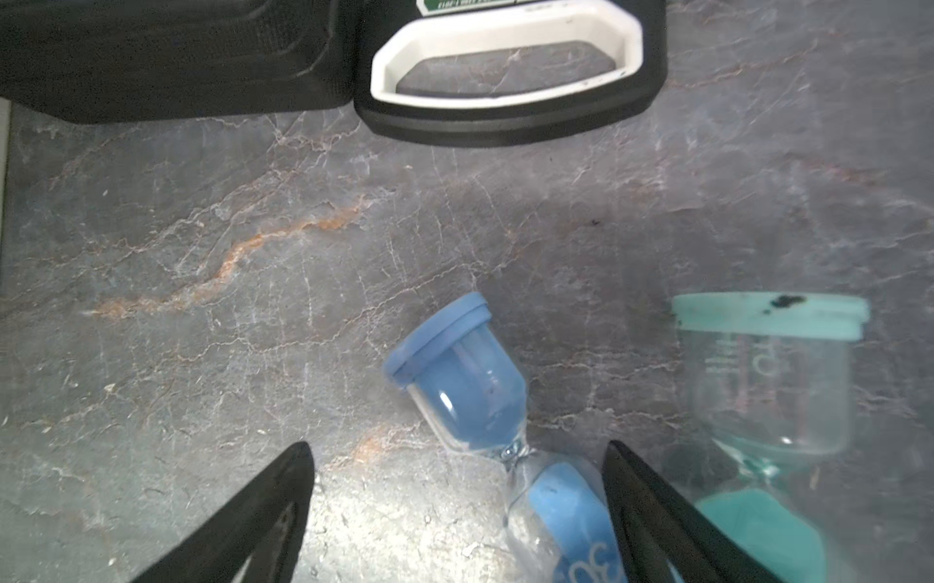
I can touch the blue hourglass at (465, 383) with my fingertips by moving 0.001 m right, 0.013 m up and 0.019 m forward.
